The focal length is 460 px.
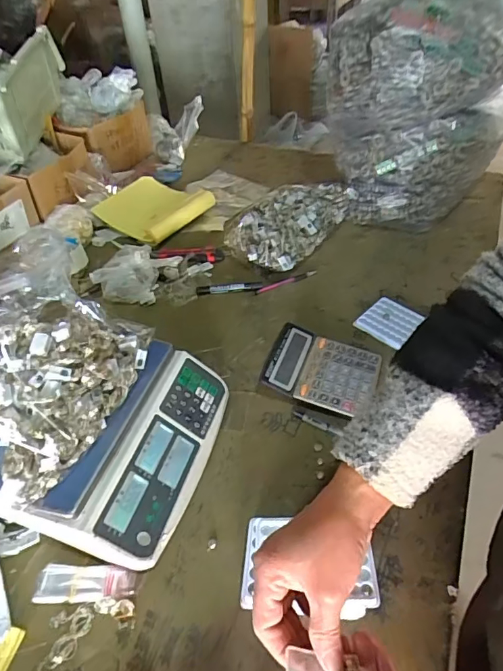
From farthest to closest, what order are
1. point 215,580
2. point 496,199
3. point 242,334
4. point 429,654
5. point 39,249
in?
point 496,199, point 39,249, point 242,334, point 215,580, point 429,654

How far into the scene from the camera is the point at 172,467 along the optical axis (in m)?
0.596

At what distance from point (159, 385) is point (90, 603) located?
0.866 feet

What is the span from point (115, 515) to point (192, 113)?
1.197 meters

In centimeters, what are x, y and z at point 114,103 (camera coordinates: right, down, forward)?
(-33.8, -57.4, 114.2)

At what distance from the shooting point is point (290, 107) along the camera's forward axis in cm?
268.2

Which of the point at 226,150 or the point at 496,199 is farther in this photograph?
the point at 226,150

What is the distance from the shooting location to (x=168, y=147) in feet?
4.138

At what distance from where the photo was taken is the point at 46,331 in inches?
22.98

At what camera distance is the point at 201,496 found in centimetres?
61.3

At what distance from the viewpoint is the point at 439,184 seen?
92.9cm

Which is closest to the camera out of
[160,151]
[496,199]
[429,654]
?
[429,654]

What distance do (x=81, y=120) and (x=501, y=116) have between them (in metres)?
0.948

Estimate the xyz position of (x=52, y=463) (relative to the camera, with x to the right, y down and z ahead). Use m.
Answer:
(-0.220, 0.141, 0.510)

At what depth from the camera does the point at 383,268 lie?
915 mm

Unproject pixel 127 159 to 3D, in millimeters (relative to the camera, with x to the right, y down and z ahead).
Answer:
(-347, -490, 1292)

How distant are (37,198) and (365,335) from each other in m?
0.732

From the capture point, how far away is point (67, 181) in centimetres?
102.9

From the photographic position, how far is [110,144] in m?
1.193

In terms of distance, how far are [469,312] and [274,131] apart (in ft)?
8.639

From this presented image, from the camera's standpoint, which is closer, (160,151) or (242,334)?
(242,334)

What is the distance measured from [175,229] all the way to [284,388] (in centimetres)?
50.8
